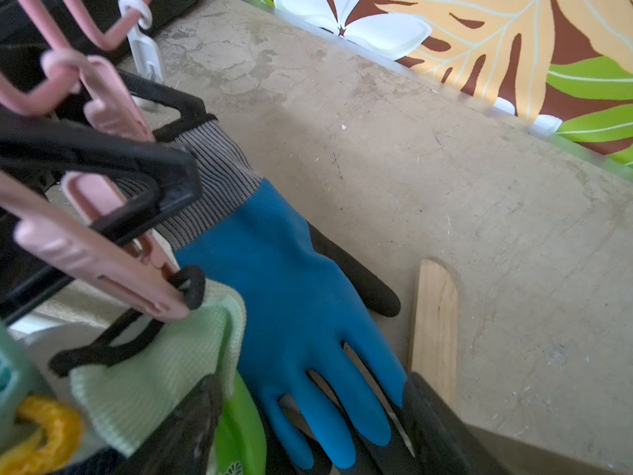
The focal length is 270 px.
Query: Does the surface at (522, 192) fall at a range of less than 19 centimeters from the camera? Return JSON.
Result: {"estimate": false}
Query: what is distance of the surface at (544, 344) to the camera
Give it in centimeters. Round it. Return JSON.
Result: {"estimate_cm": 21}
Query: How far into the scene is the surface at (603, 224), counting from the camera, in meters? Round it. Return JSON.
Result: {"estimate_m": 0.24}
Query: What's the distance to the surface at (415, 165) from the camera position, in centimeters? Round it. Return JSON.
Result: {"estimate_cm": 26}
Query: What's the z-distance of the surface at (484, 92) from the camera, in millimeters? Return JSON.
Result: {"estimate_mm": 312}
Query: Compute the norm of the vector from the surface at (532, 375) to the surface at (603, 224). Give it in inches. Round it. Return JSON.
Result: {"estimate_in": 6}
